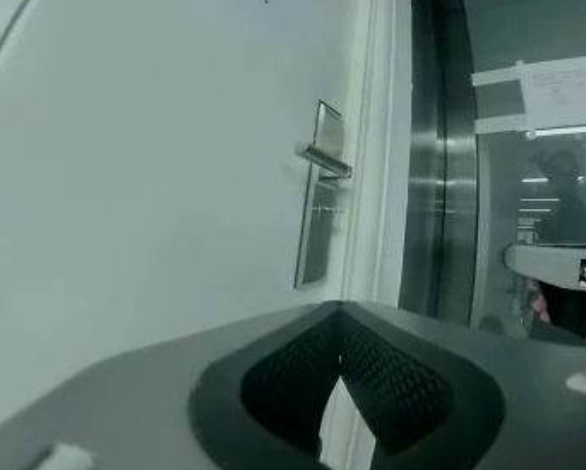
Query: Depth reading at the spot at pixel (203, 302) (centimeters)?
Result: 32.4 centimetres
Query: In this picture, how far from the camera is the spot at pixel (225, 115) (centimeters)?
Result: 30.4 centimetres
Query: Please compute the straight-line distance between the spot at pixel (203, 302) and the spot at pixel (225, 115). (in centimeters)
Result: 23.5 centimetres
